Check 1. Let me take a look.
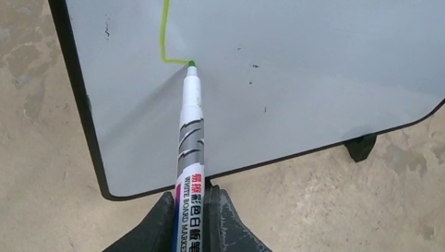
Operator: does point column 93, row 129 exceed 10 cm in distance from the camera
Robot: yes
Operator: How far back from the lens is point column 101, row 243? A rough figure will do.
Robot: 30 cm.
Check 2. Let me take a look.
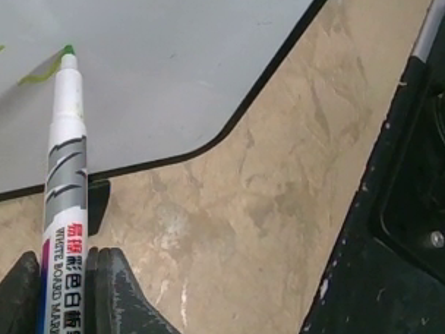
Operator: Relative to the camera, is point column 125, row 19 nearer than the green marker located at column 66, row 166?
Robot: no
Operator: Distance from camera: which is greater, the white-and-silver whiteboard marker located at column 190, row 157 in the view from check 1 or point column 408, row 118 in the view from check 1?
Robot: The more distant is point column 408, row 118 in the view from check 1.
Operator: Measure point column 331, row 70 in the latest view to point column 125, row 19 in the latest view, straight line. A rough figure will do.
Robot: About 23 cm.
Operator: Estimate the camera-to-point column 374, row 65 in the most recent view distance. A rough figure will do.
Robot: Maybe 41 cm.
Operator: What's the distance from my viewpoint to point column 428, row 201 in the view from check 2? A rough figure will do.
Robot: Maybe 39 cm.
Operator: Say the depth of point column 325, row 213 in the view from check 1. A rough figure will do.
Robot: It's roughly 35 cm from the lens.
